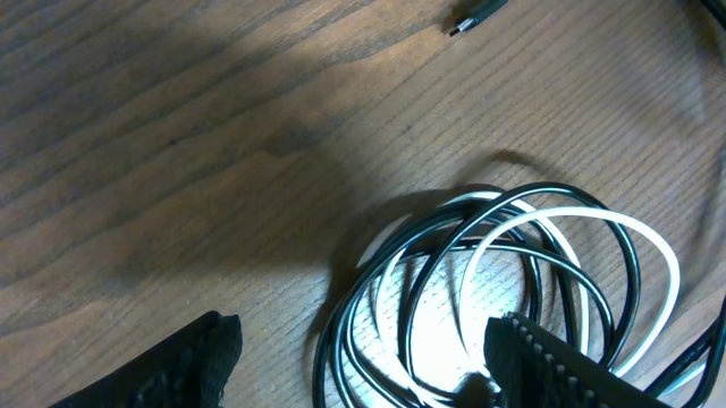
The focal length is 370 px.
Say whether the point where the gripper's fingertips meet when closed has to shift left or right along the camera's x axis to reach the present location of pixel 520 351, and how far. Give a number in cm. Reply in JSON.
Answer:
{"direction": "right", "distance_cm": 3.7}

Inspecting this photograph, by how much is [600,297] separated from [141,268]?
18.2cm

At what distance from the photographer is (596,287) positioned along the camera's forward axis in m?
0.15

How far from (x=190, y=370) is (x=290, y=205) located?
0.07 metres

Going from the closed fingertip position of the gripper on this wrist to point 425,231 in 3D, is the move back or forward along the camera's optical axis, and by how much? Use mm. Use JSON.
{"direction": "forward", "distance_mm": 48}

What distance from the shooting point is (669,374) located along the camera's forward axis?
0.17 m

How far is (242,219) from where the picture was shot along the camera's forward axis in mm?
139

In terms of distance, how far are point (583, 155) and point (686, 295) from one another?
86 millimetres

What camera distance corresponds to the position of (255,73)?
136 mm

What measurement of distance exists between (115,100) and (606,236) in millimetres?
206

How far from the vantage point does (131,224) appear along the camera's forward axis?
0.13 meters

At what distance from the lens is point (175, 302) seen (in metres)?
0.14

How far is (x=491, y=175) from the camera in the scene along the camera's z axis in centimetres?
15.3

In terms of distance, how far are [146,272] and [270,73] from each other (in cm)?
8.7

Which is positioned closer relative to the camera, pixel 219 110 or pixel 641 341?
pixel 219 110

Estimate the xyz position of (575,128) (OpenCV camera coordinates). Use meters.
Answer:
(0.090, -0.033, 0.157)

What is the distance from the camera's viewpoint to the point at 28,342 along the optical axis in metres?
0.13

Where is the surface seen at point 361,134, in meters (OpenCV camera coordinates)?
(-0.002, -0.027, 0.144)

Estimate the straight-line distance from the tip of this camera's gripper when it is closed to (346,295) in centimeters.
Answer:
4.8

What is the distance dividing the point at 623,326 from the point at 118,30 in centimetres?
23.2

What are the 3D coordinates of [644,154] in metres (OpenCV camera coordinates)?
(0.125, -0.022, 0.163)

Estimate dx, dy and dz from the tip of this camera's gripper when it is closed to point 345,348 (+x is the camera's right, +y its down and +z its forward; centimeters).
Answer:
(-0.7, 2.3, 5.0)

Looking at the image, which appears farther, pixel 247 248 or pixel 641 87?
pixel 641 87

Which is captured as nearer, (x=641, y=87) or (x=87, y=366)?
(x=87, y=366)

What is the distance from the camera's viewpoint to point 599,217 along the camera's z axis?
0.15 meters
